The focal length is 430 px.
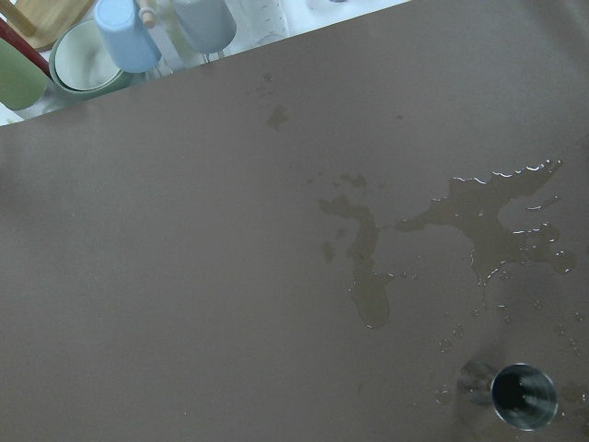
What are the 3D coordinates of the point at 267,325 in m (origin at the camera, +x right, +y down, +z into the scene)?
(-0.029, 0.106, 0.444)

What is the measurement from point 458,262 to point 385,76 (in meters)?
0.23

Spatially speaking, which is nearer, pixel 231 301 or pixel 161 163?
pixel 231 301

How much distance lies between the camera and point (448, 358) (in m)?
0.42

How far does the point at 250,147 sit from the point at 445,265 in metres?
0.25

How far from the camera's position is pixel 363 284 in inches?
17.46

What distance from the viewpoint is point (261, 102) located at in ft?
1.68

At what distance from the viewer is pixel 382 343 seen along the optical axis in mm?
427

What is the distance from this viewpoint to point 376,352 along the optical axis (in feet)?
1.40

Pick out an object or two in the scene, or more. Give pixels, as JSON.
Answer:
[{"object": "jigger", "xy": [523, 396]}]

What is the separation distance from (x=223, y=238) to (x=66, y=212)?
19.4 centimetres

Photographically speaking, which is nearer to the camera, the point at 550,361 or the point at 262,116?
the point at 550,361

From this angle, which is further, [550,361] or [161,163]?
[161,163]

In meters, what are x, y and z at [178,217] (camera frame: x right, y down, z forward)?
(-0.133, -0.007, 0.487)

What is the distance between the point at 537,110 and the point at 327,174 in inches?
9.55

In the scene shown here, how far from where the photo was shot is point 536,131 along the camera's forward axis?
1.527 feet

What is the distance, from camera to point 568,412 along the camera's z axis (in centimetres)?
39.2

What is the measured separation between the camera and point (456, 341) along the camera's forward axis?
0.42 meters
